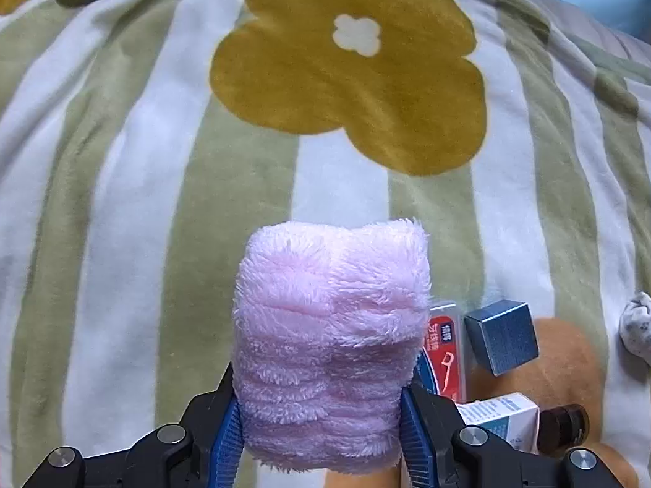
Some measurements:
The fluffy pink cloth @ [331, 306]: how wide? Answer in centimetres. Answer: Approximately 4.8cm.
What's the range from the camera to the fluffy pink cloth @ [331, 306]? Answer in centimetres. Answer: It's 9.2cm away.
